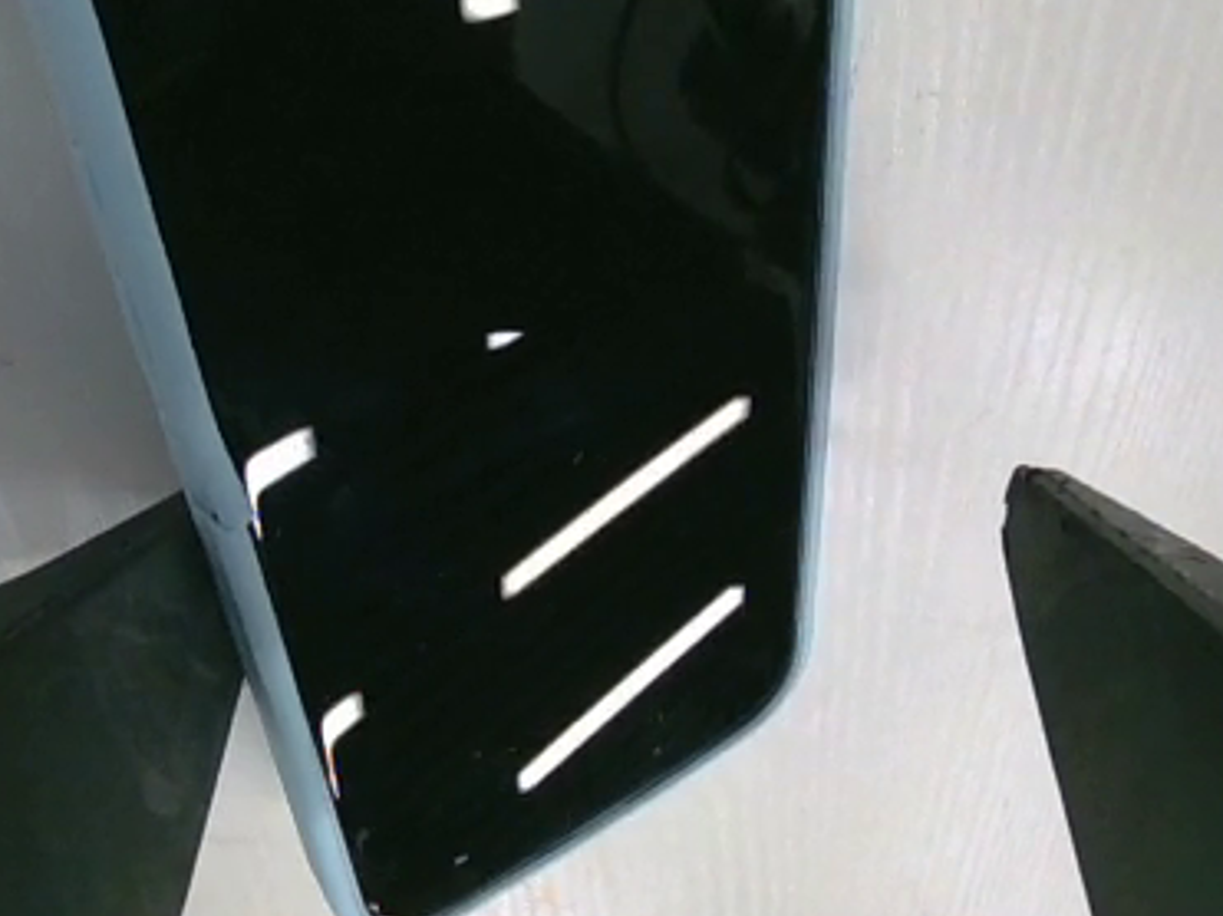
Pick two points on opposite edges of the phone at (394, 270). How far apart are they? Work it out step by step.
True size ≈ 7.3 cm
Edge pixels: (123, 306), (836, 214)
Size in the image = √((836 - 123)² + (306 - 214)²) = 719 px
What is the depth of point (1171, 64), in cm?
16.4
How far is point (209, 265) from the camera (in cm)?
10.7
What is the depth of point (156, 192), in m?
0.102
